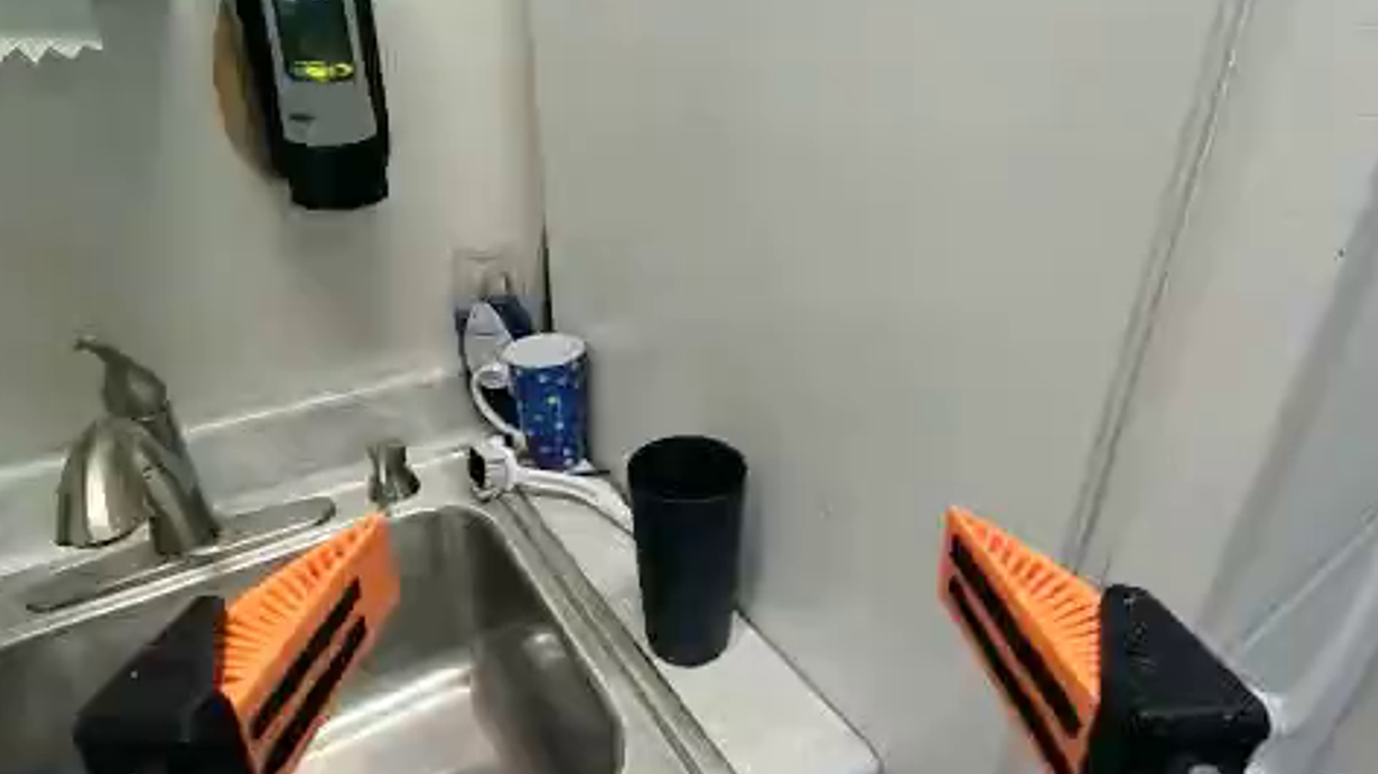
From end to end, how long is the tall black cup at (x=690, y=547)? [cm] about 18.0 cm
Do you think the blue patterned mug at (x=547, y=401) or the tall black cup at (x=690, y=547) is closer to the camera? the tall black cup
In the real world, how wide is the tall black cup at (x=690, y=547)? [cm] about 7.4 cm
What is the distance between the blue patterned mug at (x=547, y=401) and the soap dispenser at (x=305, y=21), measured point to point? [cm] about 40.4 cm
